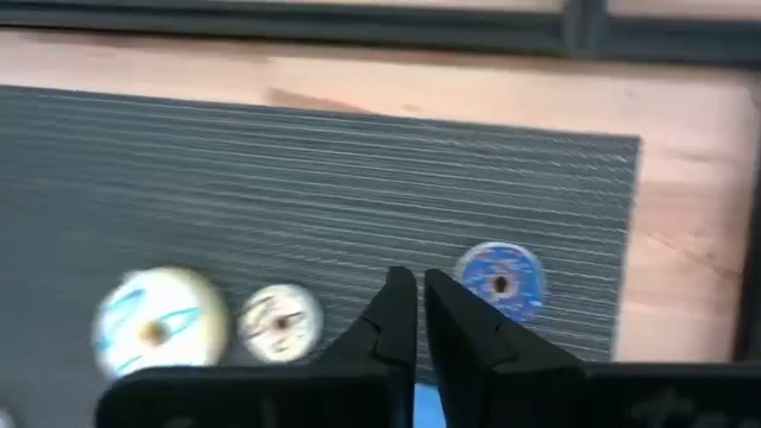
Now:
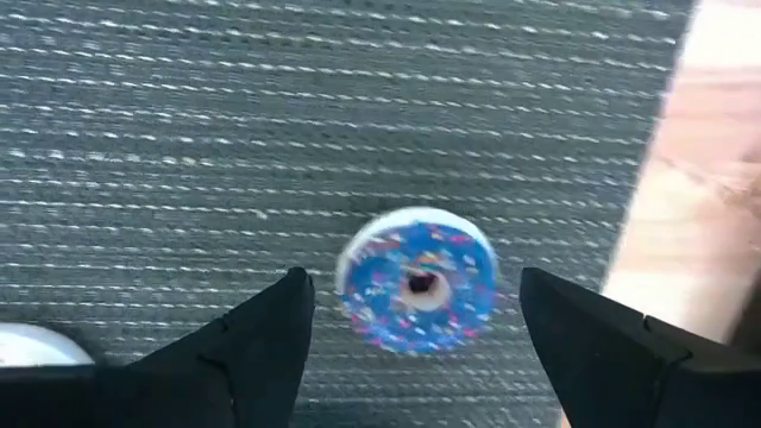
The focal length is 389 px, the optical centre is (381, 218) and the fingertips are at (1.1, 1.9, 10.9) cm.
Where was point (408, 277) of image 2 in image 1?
[490, 277]
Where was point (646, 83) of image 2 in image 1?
[621, 190]
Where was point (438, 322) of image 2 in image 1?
[510, 304]
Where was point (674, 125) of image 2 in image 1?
[644, 212]
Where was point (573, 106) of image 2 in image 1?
[581, 199]
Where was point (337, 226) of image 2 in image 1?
[453, 251]
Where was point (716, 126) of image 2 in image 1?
[672, 214]
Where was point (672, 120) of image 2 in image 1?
[642, 210]
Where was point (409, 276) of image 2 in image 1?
[491, 277]
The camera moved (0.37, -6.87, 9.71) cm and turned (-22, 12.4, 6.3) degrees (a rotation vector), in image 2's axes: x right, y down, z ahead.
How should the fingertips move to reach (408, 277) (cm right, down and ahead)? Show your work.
In image 1: (490, 277)
Lens distortion: small
Corrected for the turn = (490, 277) rotated by (22, -12.4, -6.3) degrees = (401, 118)
Disparity in y = 118 - 277 = -159 px
Pixels from centre = 118 - 218 = -100 px
Depth = (focal length × move down - pixels from centre × move ahead) / disparity = (389 × (-6.87) - (-100) × 9.71) / (-159) = (-2672.43 - (-971)) / (-159) = -1701.43 / (-159) = 10.7 cm
Right of the camera = (x - centre x) × depth / focal length = (408 - 381) × 10.7 / 389 = 0.7 cm
Down from the camera = (y - centre y) × depth / focal length = (277 - 218) × 10.7 / 389 = 1.6 cm
From the fingertips = (right, down, depth) - fingertips = (0.7, 1.6, 10.7) - (1.1, 1.9, 10.9) = (-0.4, -0.3, -0.2) cm
Between the fingers? yes
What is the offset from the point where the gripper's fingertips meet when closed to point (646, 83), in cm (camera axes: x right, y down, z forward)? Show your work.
In image 1: (621, 190)
Lens distortion: small
Corrected for the turn = (621, 190) rotated by (22, -12.4, -6.3) degrees = (524, 16)
Disparity in x = 524 - 646 = -122 px
Pixels from centre = 524 - 381 = 143 px
Depth = (focal length × move right - pixels from centre × move ahead) / disparity = (389 × 0.37 - 143 × 9.71) / (-122) = (143.93 - 1388.53) / (-122) = -1244.6 / (-122) = 10.2 cm
Right of the camera = (x - centre x) × depth / focal length = (646 - 381) × 10.2 / 389 = 6.9 cm
Down from the camera = (y - centre y) × depth / focal length = (83 - 218) × 10.2 / 389 = -3.5 cm
From the fingertips = (right, down, depth) - fingertips = (6.9, -3.5, 10.2) - (1.1, 1.9, 10.9) = (5.8, -5.4, -0.7) cm
Between the fingers? no
